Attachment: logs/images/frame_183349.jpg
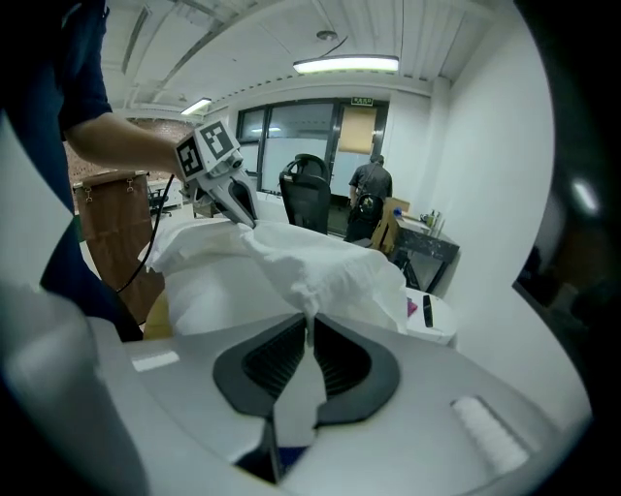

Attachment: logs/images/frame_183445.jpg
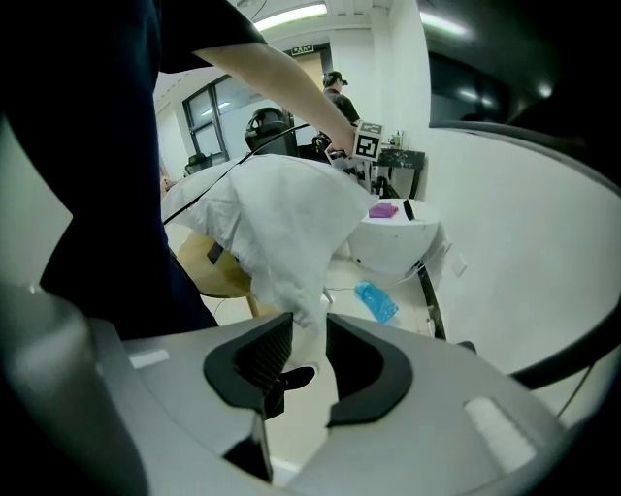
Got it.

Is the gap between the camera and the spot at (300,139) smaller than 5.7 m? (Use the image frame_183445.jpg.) Yes.
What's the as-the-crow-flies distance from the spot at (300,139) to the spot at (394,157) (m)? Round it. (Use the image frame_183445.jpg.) Around 2.1 m.
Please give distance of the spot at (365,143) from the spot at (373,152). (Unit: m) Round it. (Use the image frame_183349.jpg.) Around 0.2 m.
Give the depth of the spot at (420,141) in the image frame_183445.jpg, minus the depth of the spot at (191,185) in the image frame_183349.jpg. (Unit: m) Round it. 0.7 m.
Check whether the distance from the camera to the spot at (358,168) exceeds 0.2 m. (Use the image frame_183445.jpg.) Yes.
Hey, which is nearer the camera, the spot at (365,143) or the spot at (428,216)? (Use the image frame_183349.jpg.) The spot at (428,216).
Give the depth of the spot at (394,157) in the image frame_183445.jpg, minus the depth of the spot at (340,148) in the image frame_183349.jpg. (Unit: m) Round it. -1.4 m.
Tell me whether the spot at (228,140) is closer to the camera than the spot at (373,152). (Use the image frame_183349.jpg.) Yes.
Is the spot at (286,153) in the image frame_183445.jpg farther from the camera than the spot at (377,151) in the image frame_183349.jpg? No.
